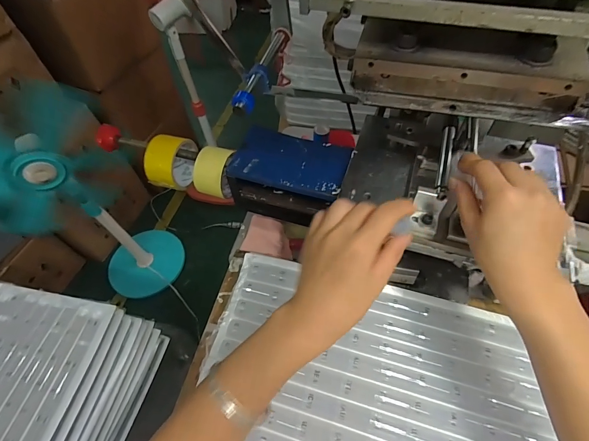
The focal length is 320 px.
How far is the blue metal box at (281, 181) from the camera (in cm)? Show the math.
Edge pixels: (228, 162), (341, 189)
Physical size ≈ 17.4 cm
Size in the image = √((341 - 228)² + (189 - 162)²) = 116 px
Distance = focal length × physical size / size in the image = 320 × 17.4 / 116 = 48.0 cm
